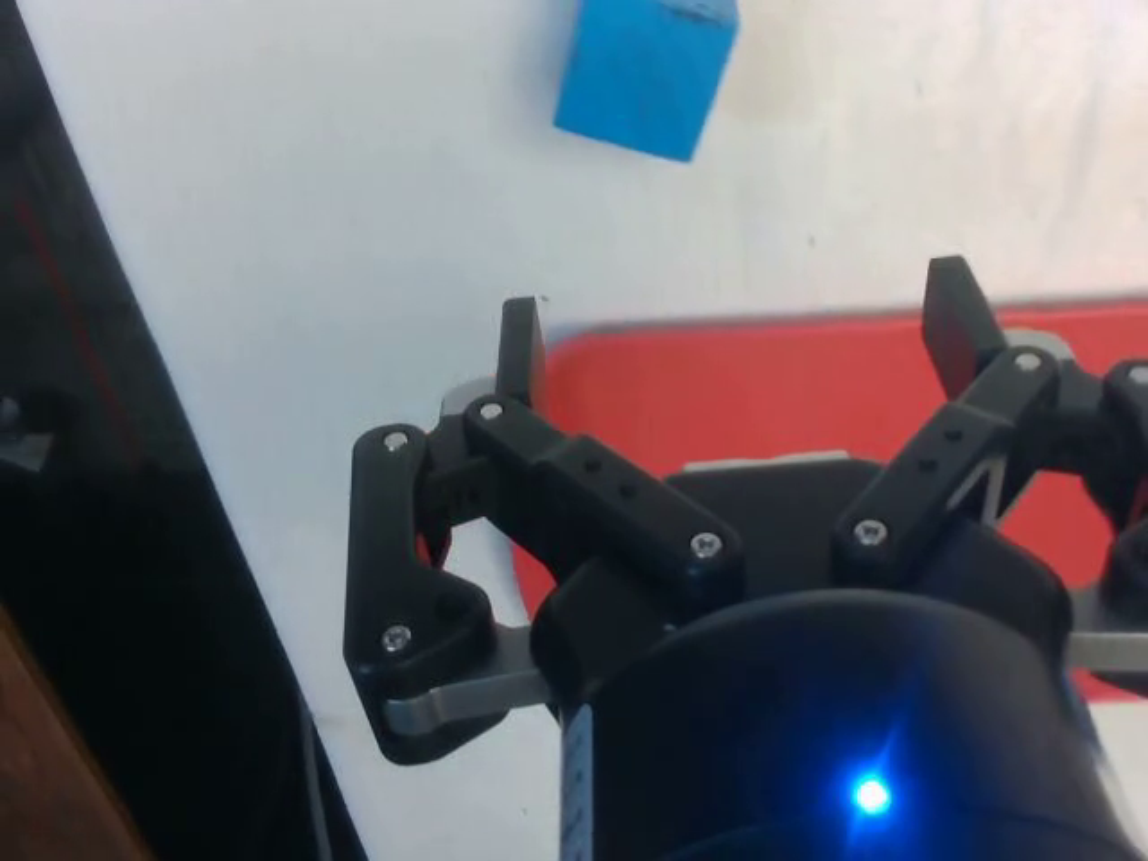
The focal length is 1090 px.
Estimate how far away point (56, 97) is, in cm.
42.3
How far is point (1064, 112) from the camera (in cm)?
40.6
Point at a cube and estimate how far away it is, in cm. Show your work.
Position in the image: (646, 74)
Edges: (570, 48), (720, 84)
Apparent size = √((720 - 570)² + (84 - 48)²) = 154 px
Physical size ≈ 5.0 cm
Depth = focal length · physical size / apparent size = 1090 · 5.0 / 154 = 35.4 cm
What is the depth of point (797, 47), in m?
0.40
